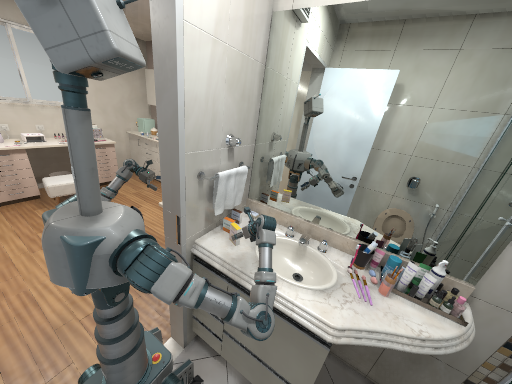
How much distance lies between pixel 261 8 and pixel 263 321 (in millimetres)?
1332

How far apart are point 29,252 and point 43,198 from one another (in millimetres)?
1342

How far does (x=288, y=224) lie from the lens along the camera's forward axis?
4.224 feet

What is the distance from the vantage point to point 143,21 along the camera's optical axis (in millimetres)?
2671

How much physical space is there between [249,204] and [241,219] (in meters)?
0.183

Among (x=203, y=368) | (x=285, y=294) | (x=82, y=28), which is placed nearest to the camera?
(x=82, y=28)

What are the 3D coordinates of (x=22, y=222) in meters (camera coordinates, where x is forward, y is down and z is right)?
(2.273, 0.364, -2.788)

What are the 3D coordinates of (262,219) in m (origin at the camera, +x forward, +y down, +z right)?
(0.727, 0.105, 0.025)

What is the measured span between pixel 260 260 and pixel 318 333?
380 mm

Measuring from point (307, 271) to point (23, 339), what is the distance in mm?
1917

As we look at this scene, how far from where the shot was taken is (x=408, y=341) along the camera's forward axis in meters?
0.726

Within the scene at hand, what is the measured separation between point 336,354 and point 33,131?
4.608 m

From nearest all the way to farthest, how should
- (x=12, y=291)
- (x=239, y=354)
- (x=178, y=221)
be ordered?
(x=178, y=221) → (x=239, y=354) → (x=12, y=291)

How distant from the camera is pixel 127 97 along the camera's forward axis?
3.671 m

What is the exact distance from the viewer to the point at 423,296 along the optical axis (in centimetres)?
85.9

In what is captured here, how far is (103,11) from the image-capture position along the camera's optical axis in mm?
361

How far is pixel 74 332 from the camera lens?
133.5 cm

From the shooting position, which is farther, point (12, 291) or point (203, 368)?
point (12, 291)

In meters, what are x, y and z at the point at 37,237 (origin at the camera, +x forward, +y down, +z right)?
(2.090, 0.500, -2.399)

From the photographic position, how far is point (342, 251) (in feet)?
3.747

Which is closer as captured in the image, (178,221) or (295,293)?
(295,293)

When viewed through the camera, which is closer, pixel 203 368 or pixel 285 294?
pixel 285 294

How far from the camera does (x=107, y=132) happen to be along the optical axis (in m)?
3.573
